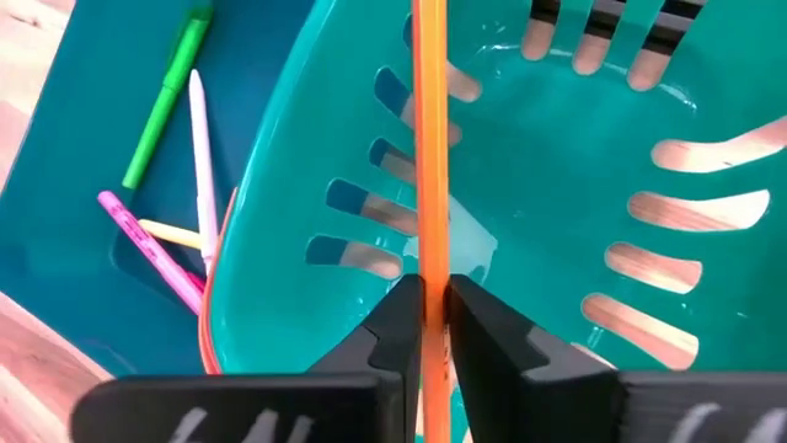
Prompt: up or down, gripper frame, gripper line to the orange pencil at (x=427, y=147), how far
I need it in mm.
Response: Offset is 39 mm up.

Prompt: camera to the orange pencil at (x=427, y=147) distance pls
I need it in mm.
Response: About 95 mm.

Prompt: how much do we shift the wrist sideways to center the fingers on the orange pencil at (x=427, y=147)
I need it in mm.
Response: About 4 mm left.

